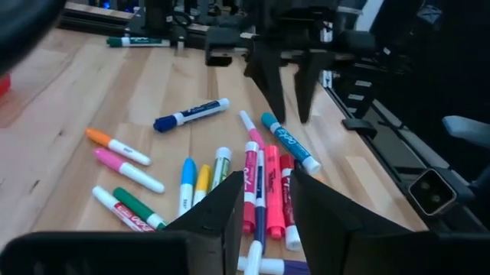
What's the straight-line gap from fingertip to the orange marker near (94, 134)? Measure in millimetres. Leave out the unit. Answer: 249
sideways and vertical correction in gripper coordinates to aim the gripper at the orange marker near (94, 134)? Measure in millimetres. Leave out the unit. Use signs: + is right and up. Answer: -182, -33
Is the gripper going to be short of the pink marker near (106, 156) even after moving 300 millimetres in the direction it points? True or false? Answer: False.
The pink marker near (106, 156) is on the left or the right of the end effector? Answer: left
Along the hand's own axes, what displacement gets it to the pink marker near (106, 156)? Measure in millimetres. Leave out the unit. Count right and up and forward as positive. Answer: -157, -49, 138
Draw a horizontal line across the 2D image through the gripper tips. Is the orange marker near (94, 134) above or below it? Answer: Above.
